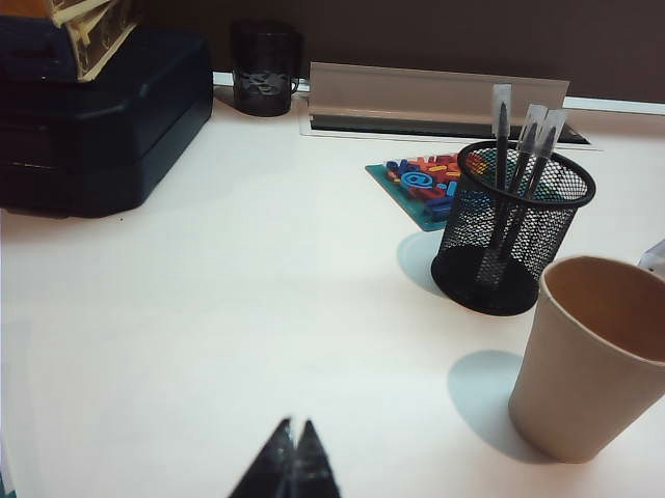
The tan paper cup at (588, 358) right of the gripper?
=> yes
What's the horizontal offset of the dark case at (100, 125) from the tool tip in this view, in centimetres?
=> left 17.3 cm
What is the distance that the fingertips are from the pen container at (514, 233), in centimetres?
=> 24.7 cm
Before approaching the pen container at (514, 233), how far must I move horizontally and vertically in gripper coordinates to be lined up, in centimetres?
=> right 11.9 cm and down 5.9 cm
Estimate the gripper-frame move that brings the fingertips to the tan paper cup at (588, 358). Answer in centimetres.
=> right 11.6 cm, down 6.3 cm and forward 9.5 cm
